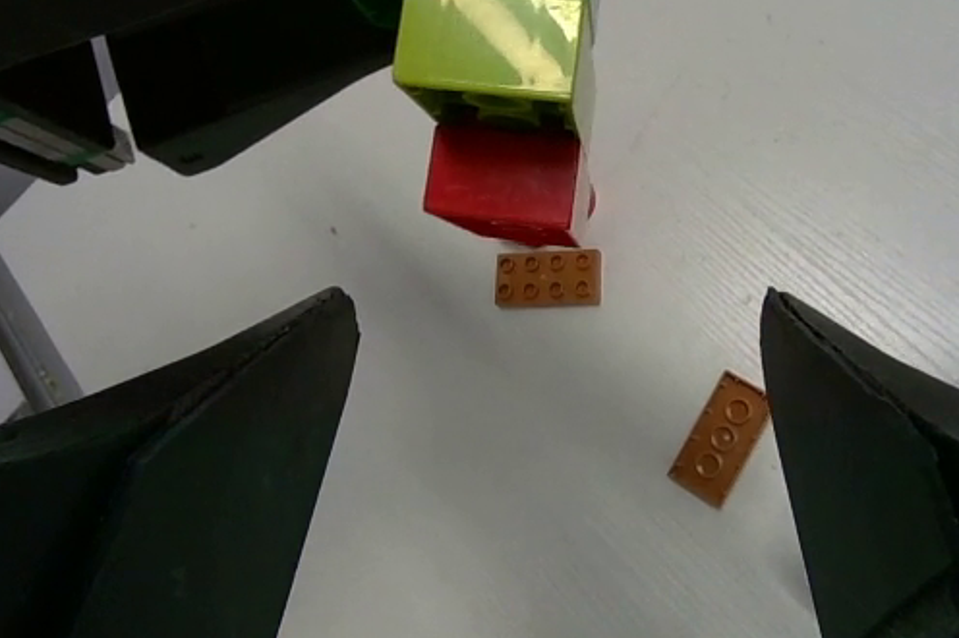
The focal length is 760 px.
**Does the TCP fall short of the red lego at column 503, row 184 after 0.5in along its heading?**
yes

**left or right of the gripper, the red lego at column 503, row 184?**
left

